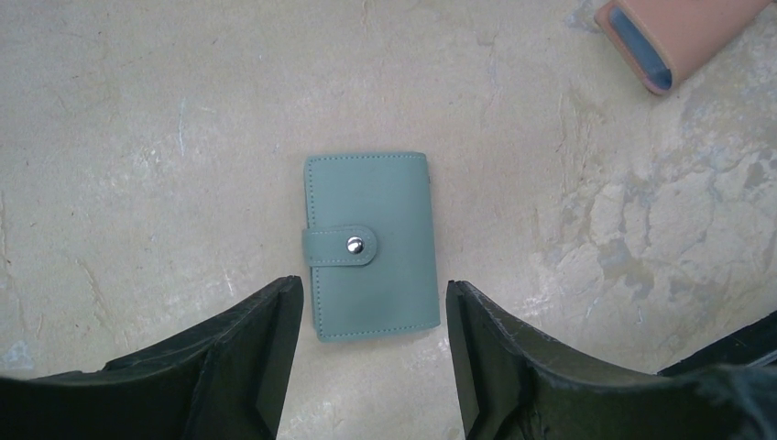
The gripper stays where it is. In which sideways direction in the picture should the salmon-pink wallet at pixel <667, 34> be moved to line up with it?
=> Left.
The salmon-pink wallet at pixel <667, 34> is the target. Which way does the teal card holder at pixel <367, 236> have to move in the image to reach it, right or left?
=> Right.
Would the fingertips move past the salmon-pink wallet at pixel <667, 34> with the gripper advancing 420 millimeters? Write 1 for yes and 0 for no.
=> 1
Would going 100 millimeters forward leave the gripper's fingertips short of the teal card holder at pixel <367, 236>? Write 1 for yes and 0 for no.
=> 0
